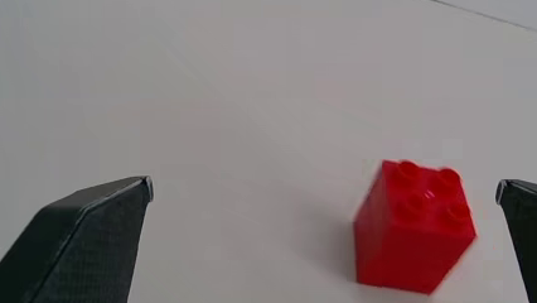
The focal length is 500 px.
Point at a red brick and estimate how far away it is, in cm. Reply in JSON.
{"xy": [414, 226], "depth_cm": 16.7}
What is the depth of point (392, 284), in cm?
18.7
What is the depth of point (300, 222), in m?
0.20
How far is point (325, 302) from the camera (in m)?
0.18
